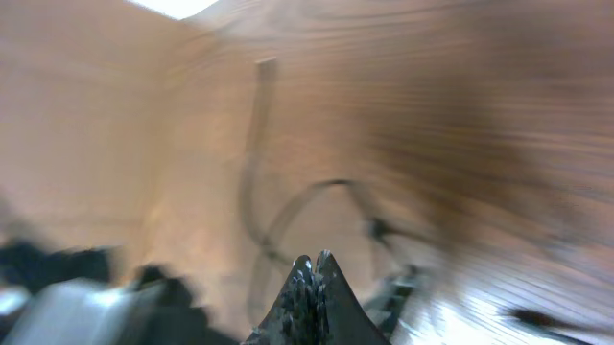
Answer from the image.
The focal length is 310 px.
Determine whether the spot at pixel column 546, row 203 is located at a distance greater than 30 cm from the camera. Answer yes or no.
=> no
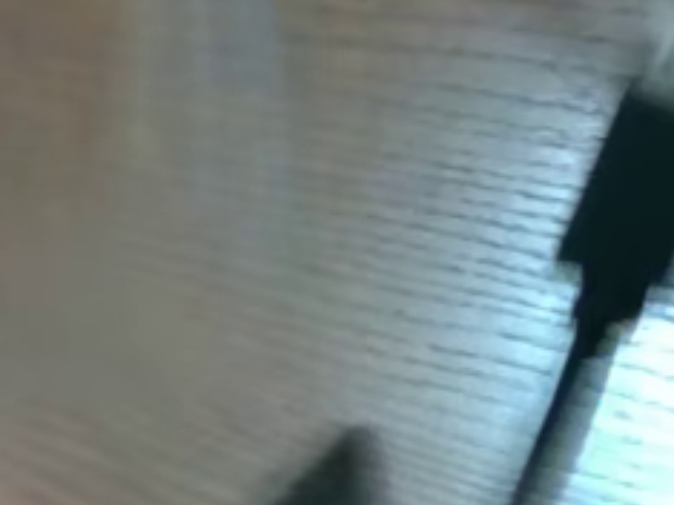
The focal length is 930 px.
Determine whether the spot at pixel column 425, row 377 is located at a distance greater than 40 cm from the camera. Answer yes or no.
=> no
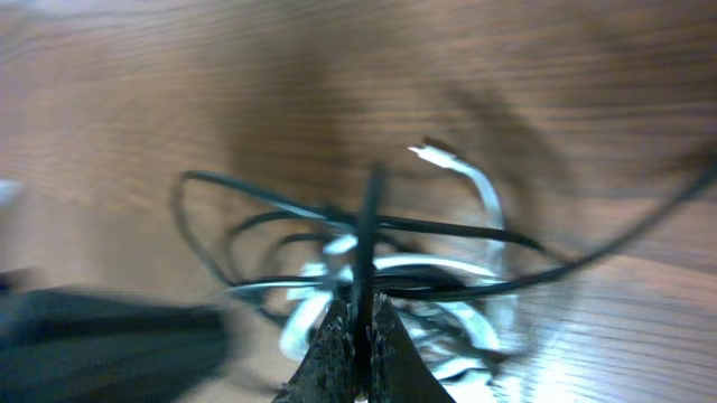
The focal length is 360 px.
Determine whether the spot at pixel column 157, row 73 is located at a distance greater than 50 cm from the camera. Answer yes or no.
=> no
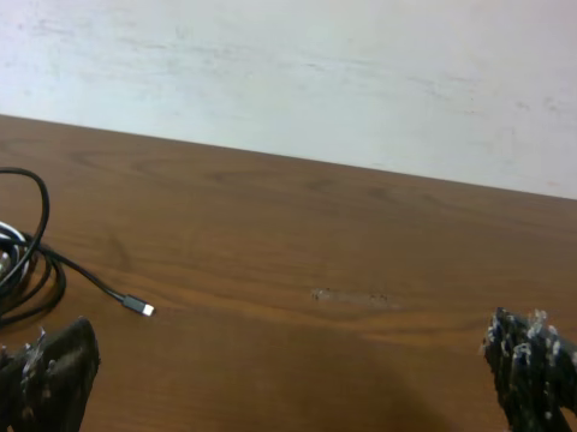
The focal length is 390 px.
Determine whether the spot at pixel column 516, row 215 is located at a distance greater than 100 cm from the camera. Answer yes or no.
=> no
